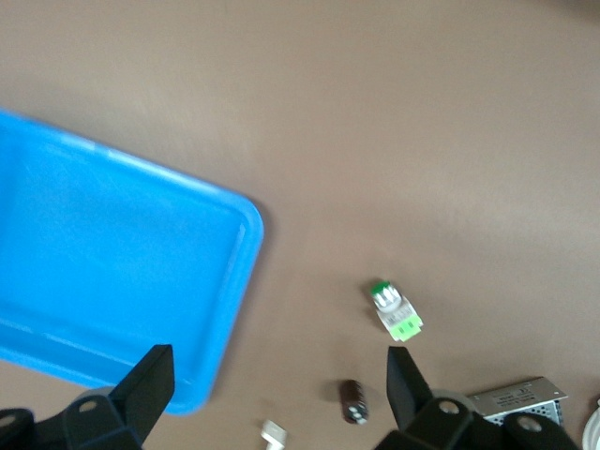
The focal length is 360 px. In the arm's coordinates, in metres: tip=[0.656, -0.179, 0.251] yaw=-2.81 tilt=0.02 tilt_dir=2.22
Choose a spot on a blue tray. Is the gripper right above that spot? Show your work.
Blue tray: at (112, 262)
Spot straight below the gripper: (292, 260)
Offset right in the image ≈ -0.205 m
Offset up in the image ≈ 0.001 m
Image right, in the arm's axes = (cos(yaw), sin(yaw)) = (cos(-2.81), sin(-2.81)) = (-0.946, -0.326)
Image up, in the arm's axes = (-sin(yaw), cos(yaw)) = (0.326, -0.946)
Move = offset right × image right + offset up × image up = -0.205 × (-0.946, -0.326) + 0.001 × (0.326, -0.946) = (0.194, 0.066) m
New position = tip + move = (0.656, -0.179) + (0.194, 0.066) = (0.850, -0.113) m
Distance to move = √(0.194² + 0.066²) = 0.205 m
Lined up (within 0.02 m)? 0.205 ≥ 0.02, so no
